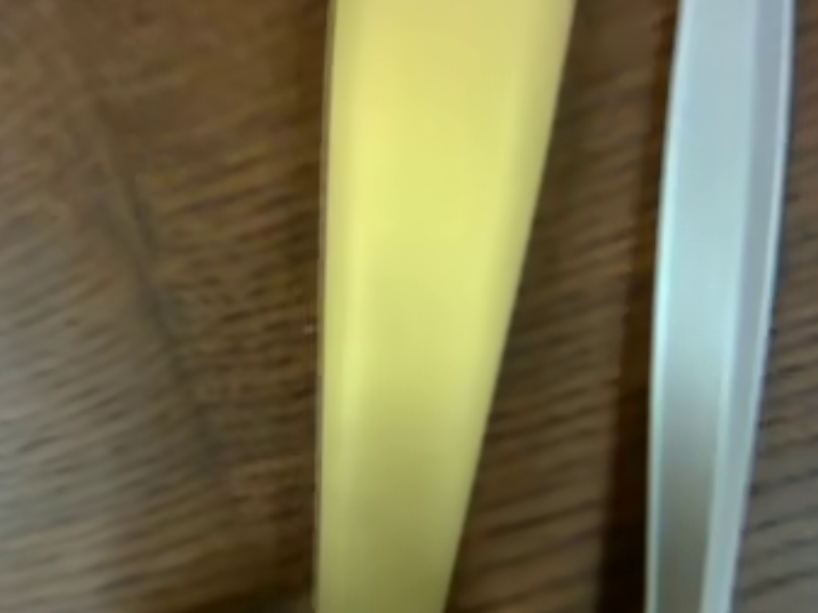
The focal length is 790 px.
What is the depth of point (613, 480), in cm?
9.2
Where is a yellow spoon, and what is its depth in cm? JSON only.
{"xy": [444, 52], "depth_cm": 7.6}
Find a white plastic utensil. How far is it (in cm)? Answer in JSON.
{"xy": [724, 161], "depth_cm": 8.2}
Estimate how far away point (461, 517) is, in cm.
9.0
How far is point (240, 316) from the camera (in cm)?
9.2
